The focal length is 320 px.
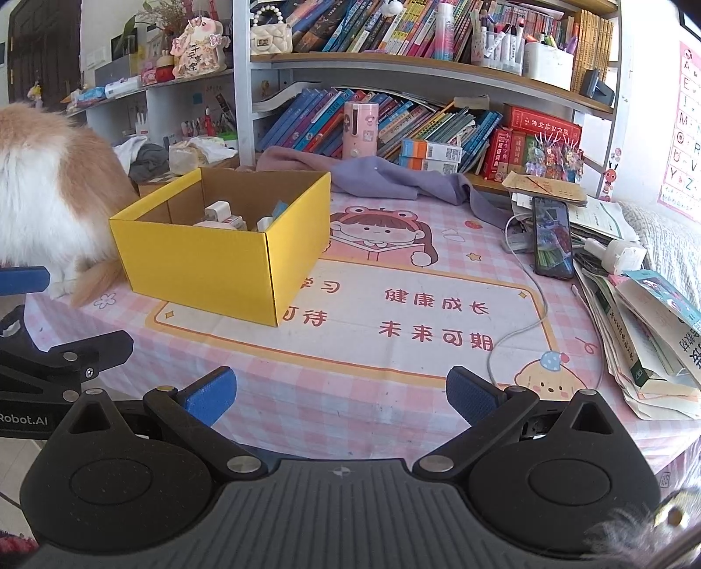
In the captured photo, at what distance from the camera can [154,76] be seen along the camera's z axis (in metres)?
0.781

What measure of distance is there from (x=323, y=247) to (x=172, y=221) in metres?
0.249

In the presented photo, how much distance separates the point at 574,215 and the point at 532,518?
64.4 cm

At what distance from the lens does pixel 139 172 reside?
2.588 feet

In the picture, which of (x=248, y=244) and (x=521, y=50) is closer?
(x=248, y=244)

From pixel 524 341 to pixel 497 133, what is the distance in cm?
59.7

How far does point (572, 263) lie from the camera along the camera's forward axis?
45.9 centimetres

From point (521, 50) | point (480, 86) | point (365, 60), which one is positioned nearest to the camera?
point (521, 50)

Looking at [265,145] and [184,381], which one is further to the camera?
[265,145]

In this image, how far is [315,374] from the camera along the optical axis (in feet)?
1.039

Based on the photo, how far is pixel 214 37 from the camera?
62.5cm

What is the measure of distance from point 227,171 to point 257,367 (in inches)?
13.55

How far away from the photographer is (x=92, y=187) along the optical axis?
370 millimetres

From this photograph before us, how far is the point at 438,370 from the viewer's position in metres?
0.322

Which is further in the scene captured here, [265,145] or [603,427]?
[265,145]

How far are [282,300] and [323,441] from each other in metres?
0.171

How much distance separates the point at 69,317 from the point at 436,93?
1002mm

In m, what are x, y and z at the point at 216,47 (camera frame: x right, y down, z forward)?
(-0.328, -0.653, 0.647)

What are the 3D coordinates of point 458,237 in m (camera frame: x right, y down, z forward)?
(0.218, -0.098, 0.564)

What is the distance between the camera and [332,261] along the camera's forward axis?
1.592 ft

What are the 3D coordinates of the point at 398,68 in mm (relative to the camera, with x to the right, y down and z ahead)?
(149, -567, 680)

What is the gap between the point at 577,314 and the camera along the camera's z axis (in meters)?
0.393

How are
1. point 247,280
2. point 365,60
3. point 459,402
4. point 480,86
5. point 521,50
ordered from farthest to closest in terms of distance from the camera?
point 480,86 > point 365,60 > point 521,50 > point 247,280 > point 459,402
